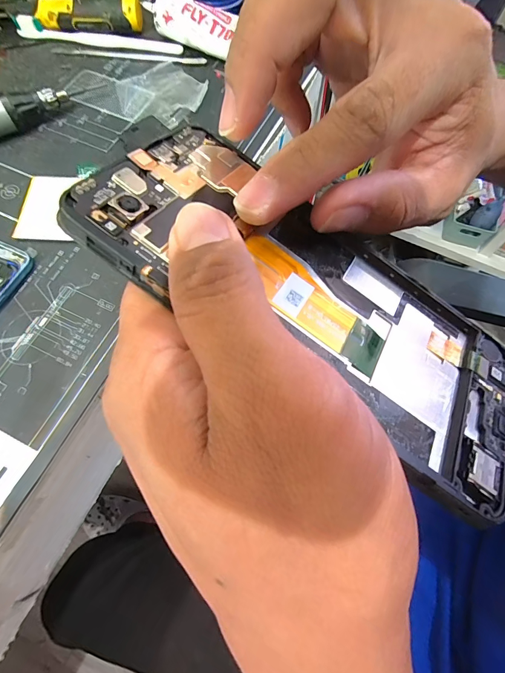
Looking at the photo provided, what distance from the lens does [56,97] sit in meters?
0.327

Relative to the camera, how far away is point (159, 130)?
1.080 ft

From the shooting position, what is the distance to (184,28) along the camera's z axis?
1.192 ft

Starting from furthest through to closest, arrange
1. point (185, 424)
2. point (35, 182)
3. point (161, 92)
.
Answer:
point (161, 92)
point (35, 182)
point (185, 424)

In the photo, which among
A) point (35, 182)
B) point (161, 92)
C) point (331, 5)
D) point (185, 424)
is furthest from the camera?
point (161, 92)

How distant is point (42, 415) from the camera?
9.18 inches

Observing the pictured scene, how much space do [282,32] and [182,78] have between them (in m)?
0.327

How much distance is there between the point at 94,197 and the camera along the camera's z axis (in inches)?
3.97

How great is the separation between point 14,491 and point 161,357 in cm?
20.2

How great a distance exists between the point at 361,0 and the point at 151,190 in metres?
0.086

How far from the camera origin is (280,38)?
0.330 feet

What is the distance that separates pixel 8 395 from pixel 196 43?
0.393m

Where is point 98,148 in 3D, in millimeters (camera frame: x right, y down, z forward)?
(-145, -177, 324)

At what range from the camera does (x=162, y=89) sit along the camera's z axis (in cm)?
35.4

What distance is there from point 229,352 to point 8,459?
0.741ft

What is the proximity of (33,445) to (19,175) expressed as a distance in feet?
0.799

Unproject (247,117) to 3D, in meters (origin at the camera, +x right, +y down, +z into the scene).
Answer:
(-0.002, -0.073, 0.114)

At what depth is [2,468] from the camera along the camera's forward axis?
0.216m

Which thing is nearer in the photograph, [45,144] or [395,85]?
[395,85]

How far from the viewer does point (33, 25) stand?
37.7cm

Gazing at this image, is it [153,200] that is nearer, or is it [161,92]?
[153,200]

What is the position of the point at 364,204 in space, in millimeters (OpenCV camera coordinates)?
(39, -46, 117)

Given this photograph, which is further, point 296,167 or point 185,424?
point 296,167
